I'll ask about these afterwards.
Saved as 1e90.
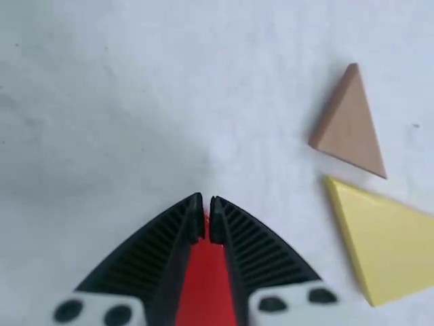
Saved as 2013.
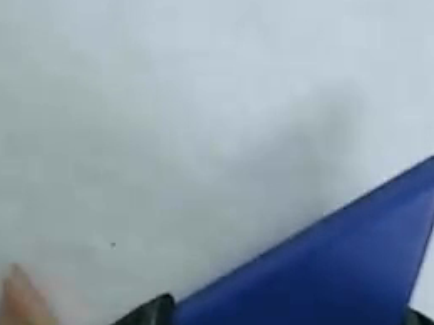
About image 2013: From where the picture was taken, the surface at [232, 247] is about 0.124 m away.
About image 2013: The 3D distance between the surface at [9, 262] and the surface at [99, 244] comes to 0.015 m.
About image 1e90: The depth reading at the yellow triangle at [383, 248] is 0.132 m.
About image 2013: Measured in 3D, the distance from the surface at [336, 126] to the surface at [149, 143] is 0.029 m.
